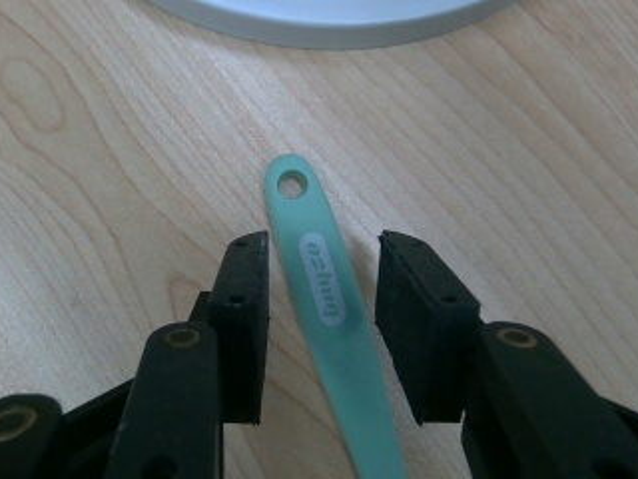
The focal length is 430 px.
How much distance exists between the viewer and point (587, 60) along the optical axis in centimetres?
13.2

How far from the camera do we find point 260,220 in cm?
12.0

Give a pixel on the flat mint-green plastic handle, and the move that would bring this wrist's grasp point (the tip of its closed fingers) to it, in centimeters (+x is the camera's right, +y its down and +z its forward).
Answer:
(325,300), offset (0.1, 0.8, 0.5)

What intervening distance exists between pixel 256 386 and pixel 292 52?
9.3 centimetres

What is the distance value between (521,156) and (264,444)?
0.108 meters

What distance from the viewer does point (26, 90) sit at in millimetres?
115

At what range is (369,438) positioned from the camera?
0.116m

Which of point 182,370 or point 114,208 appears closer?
point 182,370

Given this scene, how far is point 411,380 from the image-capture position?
0.265 feet

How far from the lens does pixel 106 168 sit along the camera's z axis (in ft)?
0.382

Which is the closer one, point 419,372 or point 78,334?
point 419,372

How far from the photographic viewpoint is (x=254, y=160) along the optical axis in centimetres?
12.1

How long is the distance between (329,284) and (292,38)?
69mm

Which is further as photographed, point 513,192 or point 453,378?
point 513,192

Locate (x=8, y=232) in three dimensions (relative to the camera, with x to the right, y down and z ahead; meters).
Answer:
(-0.086, -0.002, 0.113)

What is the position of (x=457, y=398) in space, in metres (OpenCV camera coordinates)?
(0.024, 0.028, 0.077)

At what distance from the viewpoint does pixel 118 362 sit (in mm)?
114
